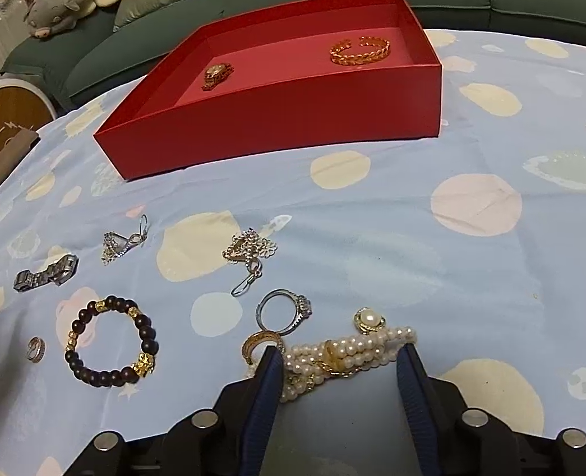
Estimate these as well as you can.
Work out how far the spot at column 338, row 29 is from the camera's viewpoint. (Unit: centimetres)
35.0 cm or so.
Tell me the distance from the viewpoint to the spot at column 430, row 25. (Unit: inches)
Its depth is about 27.6 in.
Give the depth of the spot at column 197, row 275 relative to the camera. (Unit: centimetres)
Around 17.2 cm.
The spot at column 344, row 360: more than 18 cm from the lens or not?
No
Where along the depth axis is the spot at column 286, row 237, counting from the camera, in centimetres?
It's 17.2 cm away.
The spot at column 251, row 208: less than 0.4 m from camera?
Yes
